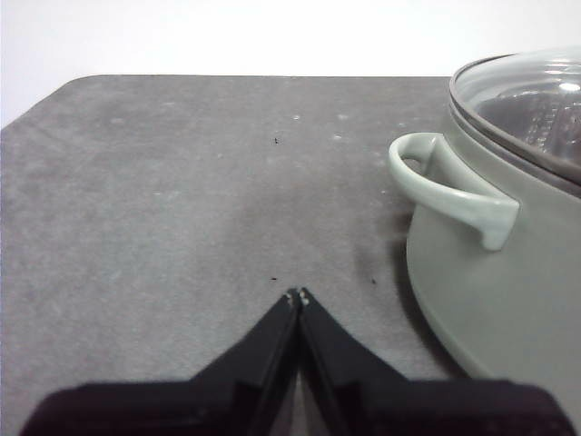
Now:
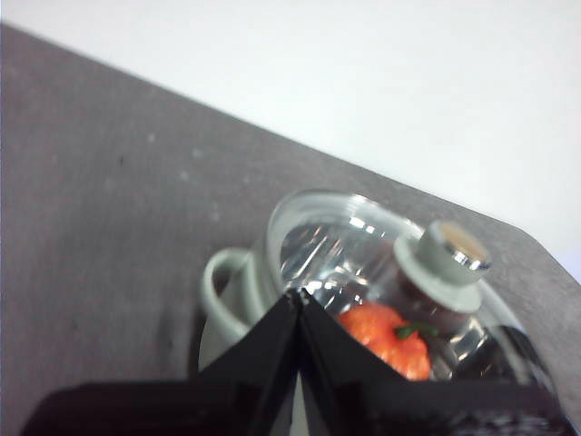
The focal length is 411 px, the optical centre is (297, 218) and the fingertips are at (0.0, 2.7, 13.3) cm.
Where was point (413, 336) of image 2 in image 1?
out of view
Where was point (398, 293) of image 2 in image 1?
out of view
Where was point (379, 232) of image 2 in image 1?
out of view
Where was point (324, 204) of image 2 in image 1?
[506, 75]
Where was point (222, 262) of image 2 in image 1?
[407, 146]
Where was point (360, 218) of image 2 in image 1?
[573, 81]
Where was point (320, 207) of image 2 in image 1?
[502, 81]
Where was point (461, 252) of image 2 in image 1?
out of view
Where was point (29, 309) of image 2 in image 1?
[230, 272]
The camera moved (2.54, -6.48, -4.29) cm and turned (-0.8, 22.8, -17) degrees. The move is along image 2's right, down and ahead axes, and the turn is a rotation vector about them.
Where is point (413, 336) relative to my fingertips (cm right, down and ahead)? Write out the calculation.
In image 1: out of view, so can't triangulate
Depth: about 31.5 cm
Right of the camera = (x - centre x) * depth / focal length = (413 - 297) * 31.5 / 411 = 8.9 cm
Down from the camera = (y - centre y) * depth / focal length = (336 - 218) * 31.5 / 411 = 9.0 cm
From the fingertips = (right, down, depth) - fingertips = (8.9, 9.0, 31.5) - (0.0, 2.7, 13.3) = (8.9, 6.3, 18.2) cm
Is that point where the fingertips would close? no
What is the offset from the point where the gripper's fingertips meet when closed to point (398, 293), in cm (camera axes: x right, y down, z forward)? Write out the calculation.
In image 1: out of view, so can't triangulate
Depth: about 30.4 cm
Right of the camera = (x - centre x) * depth / focal length = (398 - 297) * 30.4 / 411 = 7.5 cm
Down from the camera = (y - centre y) * depth / focal length = (293 - 218) * 30.4 / 411 = 5.5 cm
From the fingertips = (right, down, depth) - fingertips = (7.5, 5.5, 30.4) - (0.0, 2.7, 13.3) = (7.5, 2.8, 17.1) cm
Is that point where the fingertips would close? no
